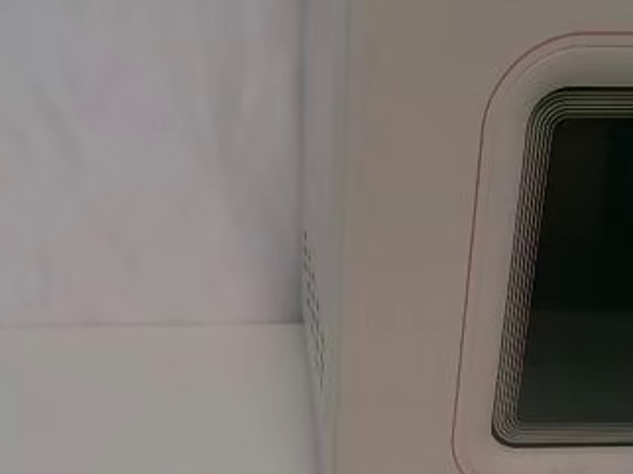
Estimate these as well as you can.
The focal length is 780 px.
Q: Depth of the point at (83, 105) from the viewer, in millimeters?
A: 520mm
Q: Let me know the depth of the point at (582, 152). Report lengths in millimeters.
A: 252mm
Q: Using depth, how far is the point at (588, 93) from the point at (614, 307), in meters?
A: 0.076m
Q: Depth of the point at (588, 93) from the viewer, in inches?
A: 9.6in
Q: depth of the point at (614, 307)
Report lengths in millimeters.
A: 273mm
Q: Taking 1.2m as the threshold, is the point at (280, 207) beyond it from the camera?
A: nope
